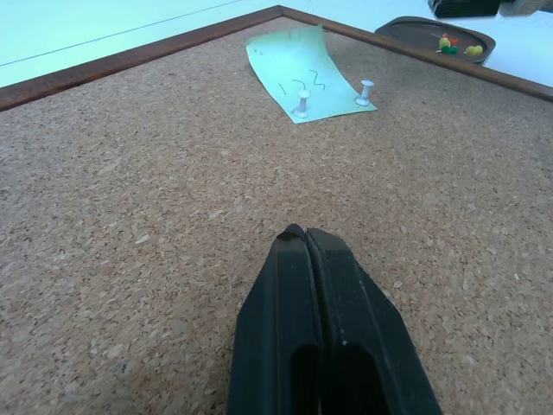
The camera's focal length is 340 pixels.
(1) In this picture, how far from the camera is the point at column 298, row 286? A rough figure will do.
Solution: 0.07 meters
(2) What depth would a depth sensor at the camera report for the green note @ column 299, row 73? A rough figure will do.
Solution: 0.21 meters
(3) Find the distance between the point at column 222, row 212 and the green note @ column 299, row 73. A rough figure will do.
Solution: 0.12 meters
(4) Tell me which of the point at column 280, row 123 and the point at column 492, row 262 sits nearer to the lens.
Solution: the point at column 492, row 262
